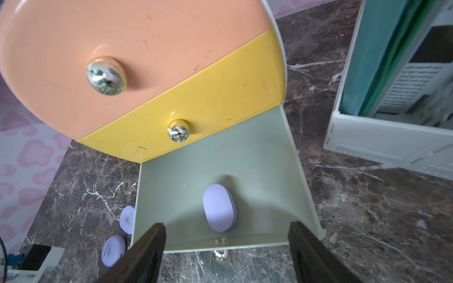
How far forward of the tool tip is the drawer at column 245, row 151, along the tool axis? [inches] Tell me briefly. Around 6.1 inches forward.
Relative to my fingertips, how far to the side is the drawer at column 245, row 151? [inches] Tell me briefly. 1.2 inches to the right, approximately.
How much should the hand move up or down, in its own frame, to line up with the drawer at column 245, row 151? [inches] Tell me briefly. Shift 1.5 inches down.
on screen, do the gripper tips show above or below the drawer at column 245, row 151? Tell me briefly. The gripper tips appear below the drawer at column 245, row 151 in the photo.
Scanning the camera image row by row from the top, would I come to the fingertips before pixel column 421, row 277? Yes.
